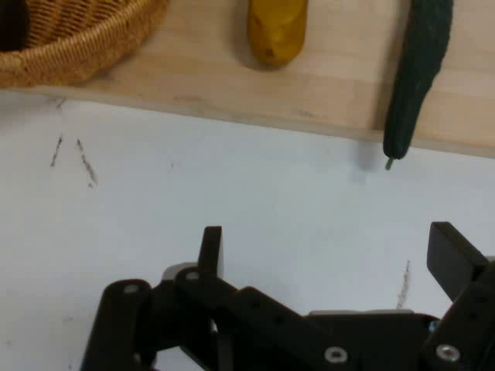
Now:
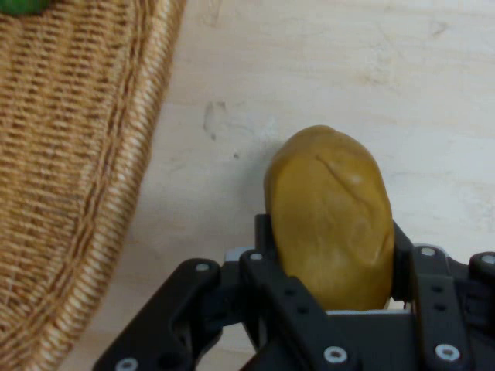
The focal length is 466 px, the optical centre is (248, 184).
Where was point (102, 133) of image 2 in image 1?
out of view
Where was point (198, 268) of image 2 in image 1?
on the gripper
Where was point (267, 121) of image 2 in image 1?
out of view
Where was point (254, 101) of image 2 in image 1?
out of view
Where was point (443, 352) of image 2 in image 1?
on the gripper
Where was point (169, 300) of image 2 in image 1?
on the gripper
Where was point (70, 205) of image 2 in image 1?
out of view
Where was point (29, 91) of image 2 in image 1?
out of view
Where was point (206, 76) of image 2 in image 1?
out of view
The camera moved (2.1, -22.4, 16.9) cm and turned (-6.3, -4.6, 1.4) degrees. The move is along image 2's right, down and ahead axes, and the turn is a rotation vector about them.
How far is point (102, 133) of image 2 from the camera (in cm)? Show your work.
In image 1: out of view, so can't triangulate
Depth by eye: about 24.5 cm
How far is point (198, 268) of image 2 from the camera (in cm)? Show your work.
In image 1: it moves with the camera, so can't triangulate
Depth by eye: about 14.4 cm
